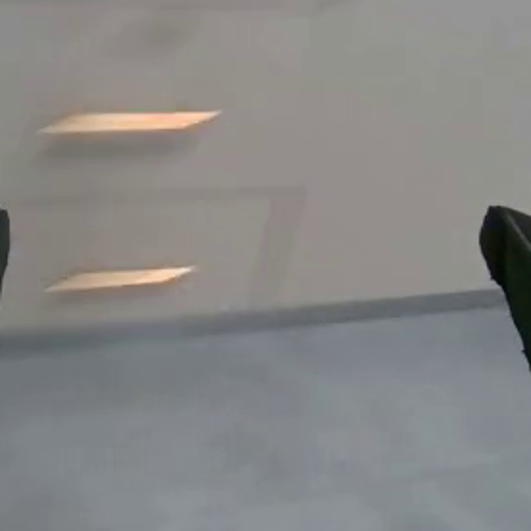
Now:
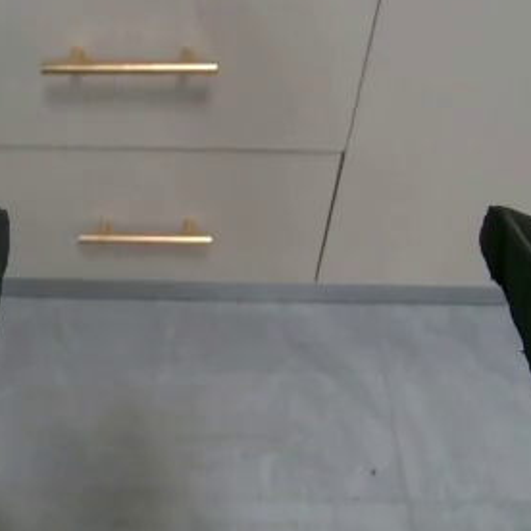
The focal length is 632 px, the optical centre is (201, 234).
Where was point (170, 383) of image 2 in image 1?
[147, 410]
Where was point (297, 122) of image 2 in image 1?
[247, 165]
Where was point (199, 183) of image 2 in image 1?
[162, 225]
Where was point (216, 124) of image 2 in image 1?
[183, 171]
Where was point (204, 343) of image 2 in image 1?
[169, 371]
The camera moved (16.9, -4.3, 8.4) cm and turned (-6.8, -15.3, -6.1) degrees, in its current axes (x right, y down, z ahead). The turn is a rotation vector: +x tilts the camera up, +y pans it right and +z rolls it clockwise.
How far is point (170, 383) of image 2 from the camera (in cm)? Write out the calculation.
In image 1: (147, 410)
Lens distortion: small
Without the rotation = (147, 410) rotated by (6.8, 15.3, 6.1) degrees = (302, 335)
Disparity in x = 302 − 170 = 132 px
Pixels from centre = 302 − 201 = 101 px
Depth = (focal length × move right − pixels from centre × move ahead) ÷ disparity = (632 × 16.9 − 101 × 8.4) ÷ 132 = (10680.8 − 848.4) ÷ 132 = 9832.4 ÷ 132 = 74.5 cm
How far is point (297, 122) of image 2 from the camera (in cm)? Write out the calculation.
In image 1: (247, 165)
Lens distortion: small
Without the rotation = (247, 165) rotated by (6.8, 15.3, 6.1) degrees = (439, 96)
Disparity in x = 439 − 297 = 142 px
Pixels from centre = 439 − 201 = 238 px
Depth = (focal length × move right − pixels from centre × move ahead) ÷ disparity = (632 × 16.9 − 238 × 8.4) ÷ 142 = (10680.8 − 1999.2) ÷ 142 = 8681.6 ÷ 142 = 61.1 cm
